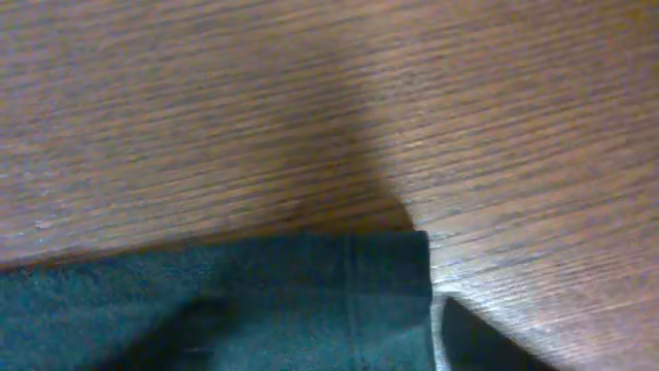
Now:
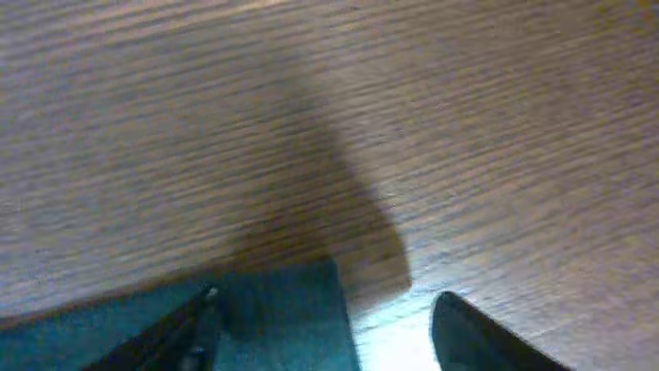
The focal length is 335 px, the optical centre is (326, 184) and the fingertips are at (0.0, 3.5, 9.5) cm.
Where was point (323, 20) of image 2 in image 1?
out of view
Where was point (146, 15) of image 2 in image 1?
out of view
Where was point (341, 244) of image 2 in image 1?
[409, 196]
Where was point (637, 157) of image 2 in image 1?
out of view
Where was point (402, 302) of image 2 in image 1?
[468, 260]
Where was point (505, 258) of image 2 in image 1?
[584, 223]
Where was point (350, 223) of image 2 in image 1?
[420, 173]
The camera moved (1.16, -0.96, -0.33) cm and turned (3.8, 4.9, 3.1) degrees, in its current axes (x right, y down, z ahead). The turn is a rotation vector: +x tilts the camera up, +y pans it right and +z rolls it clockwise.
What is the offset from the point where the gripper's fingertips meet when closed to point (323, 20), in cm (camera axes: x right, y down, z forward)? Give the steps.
Same point in image 1: out of view, so can't triangulate
Depth: about 10.1 cm
Right of the camera = (x - centre x) * depth / focal length = (323 - 326) * 10.1 / 335 = -0.1 cm
Down from the camera = (y - centre y) * depth / focal length = (20 - 184) * 10.1 / 335 = -4.9 cm
Offset = (right, down, depth) - fingertips = (-0.1, -4.9, 10.1) - (0.0, 3.5, 9.5) = (-0.1, -8.4, 0.6) cm
Would closing now pinch that exact spot? no
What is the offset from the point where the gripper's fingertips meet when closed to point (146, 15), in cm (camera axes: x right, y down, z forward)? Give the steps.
Same point in image 1: out of view, so can't triangulate
Depth: about 9.4 cm
Right of the camera = (x - centre x) * depth / focal length = (146 - 326) * 9.4 / 335 = -5.1 cm
Down from the camera = (y - centre y) * depth / focal length = (15 - 184) * 9.4 / 335 = -4.7 cm
Offset = (right, down, depth) - fingertips = (-5.1, -4.7, 9.4) - (0.0, 3.5, 9.5) = (-5.1, -8.2, -0.1) cm
Would closing now pinch that exact spot? no
